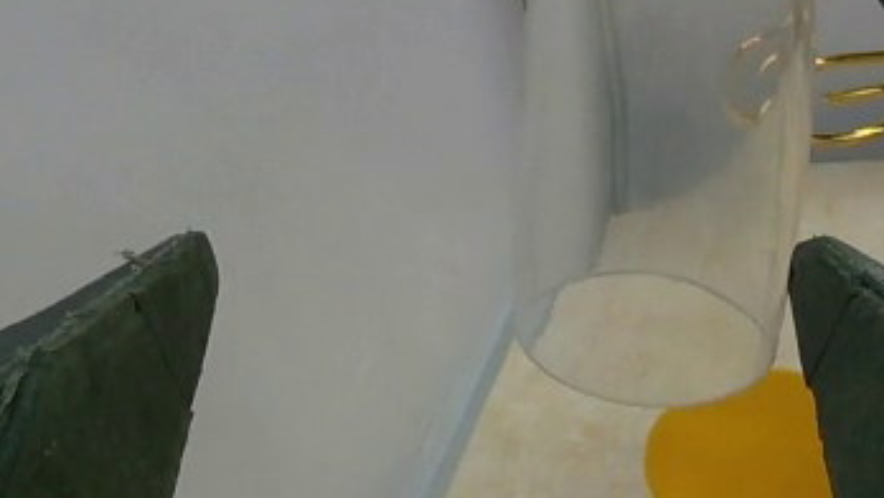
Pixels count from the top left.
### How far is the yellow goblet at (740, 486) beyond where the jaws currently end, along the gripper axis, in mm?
69 mm

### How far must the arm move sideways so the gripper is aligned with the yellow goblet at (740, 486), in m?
0.098 m to the right

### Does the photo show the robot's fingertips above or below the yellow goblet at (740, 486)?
above

